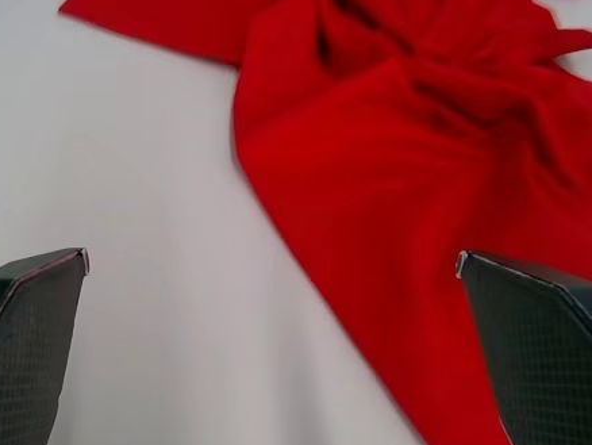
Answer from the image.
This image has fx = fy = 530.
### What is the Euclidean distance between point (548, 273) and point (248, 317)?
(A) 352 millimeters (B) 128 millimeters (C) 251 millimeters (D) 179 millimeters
B

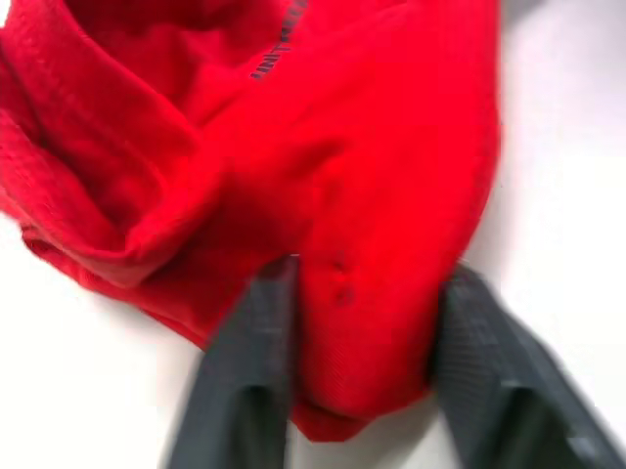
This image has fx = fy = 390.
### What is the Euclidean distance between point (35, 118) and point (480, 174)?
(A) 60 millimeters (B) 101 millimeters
B

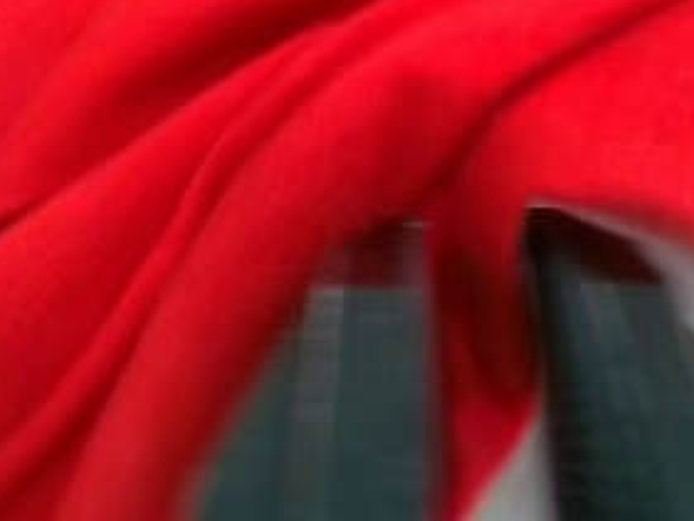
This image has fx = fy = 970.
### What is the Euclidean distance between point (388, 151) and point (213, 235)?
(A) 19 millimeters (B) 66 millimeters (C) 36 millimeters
A

